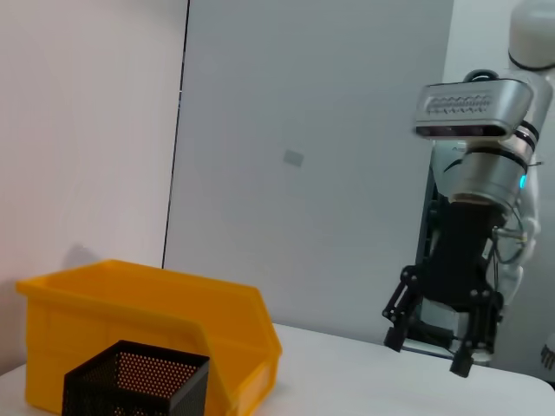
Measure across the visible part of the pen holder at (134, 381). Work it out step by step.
True span ≈ 9.4 cm
Edge pixels: (64, 378), (207, 378)
Span in the image = 207 − 64 = 143 px
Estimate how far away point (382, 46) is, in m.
0.786
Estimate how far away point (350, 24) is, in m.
0.793
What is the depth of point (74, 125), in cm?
62.8
